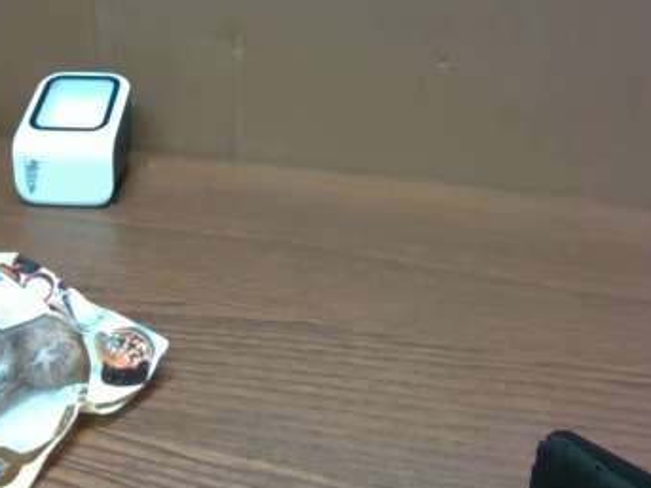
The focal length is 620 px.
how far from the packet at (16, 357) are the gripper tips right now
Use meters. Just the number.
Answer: 0.26
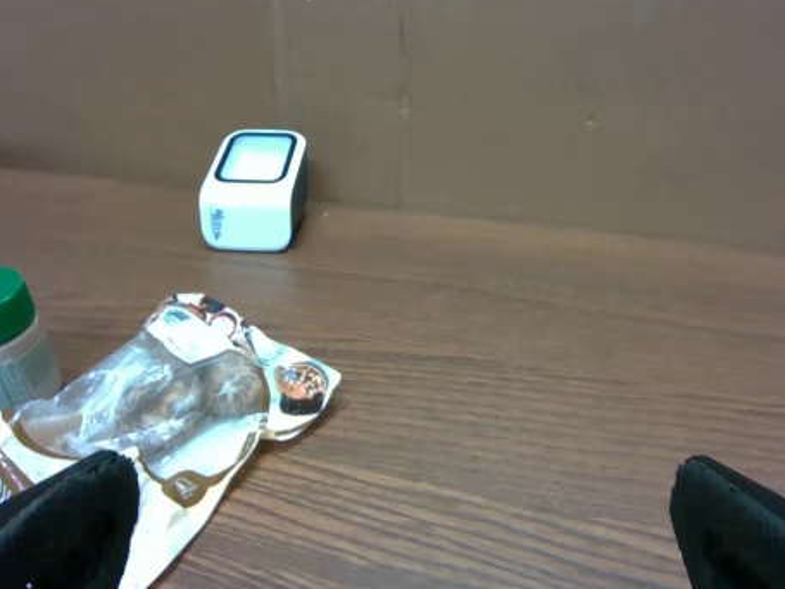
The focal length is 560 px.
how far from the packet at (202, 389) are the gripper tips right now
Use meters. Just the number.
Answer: 0.26
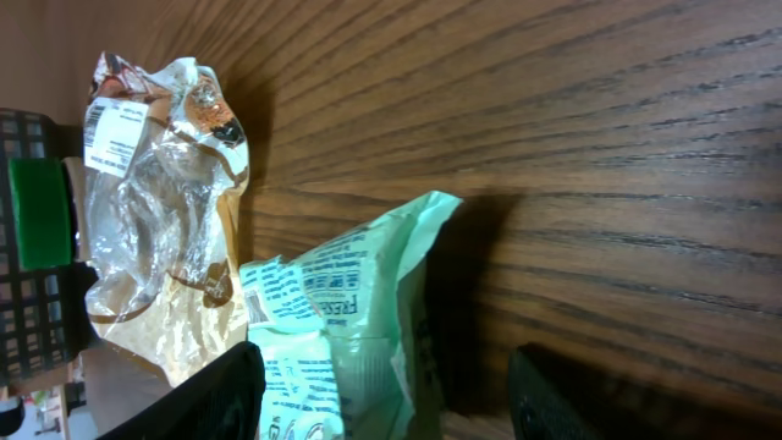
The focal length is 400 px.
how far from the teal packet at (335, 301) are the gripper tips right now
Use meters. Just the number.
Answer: 0.02
